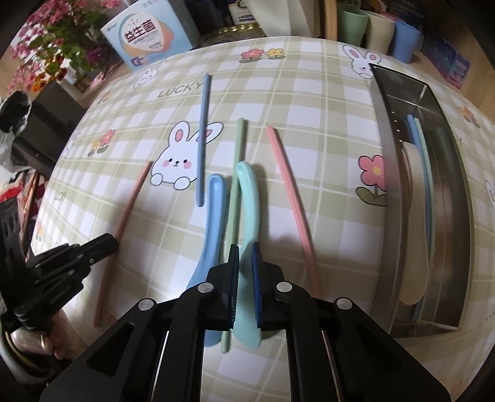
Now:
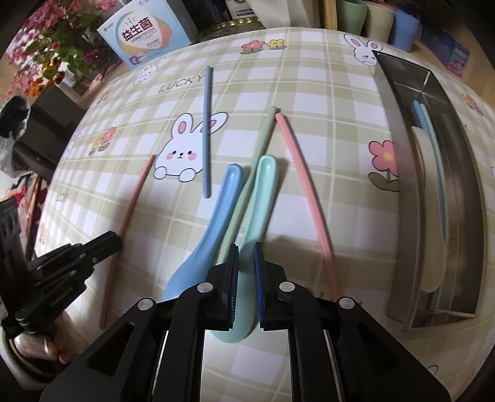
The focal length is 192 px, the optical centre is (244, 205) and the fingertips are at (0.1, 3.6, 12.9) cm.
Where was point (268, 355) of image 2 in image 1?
[255, 357]
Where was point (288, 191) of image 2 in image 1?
[277, 203]
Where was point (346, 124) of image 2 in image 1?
[337, 138]
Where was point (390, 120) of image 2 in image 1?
[382, 134]
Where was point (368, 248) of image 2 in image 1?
[351, 259]
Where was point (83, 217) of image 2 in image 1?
[80, 217]
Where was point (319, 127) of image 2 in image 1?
[311, 141]
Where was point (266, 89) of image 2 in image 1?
[262, 101]
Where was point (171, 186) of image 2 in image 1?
[166, 192]
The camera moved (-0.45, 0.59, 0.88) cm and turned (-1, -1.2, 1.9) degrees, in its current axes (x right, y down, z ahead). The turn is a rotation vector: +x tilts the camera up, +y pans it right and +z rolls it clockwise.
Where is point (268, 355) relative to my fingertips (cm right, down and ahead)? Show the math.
Same point in image 1: (255, 357)
Lens distortion: too large to triangulate
Depth by eye ~ 11.2 cm
Right of the camera ~ 1.8 cm
Down from the camera ~ 11.4 cm
Offset = (right, down, depth) - fingertips = (1.8, 11.4, 11.2) - (0.1, 3.6, 12.9) = (1.7, 7.8, -1.7) cm
Would closing now pinch that exact spot? no
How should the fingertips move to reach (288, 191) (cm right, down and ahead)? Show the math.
Same point in image 1: (277, 203)
Lens distortion: small
Without the rotation = (277, 203) rotated by (1, 1.2, -1.9) degrees = (281, 198)
Parallax in x = 281 - 288 = -7 px, too small to triangulate
Depth by eye ~ 14.9 cm
Right of the camera = (x - centre x) * depth / focal length = (288 - 244) * 14.9 / 192 = 3.4 cm
Down from the camera = (y - centre y) * depth / focal length = (191 - 205) * 14.9 / 192 = -1.1 cm
Offset = (right, down, depth) - fingertips = (3.4, -1.1, 14.9) - (0.1, 3.6, 12.9) = (3.3, -4.7, 2.0) cm
Would closing now pinch that exact spot? no
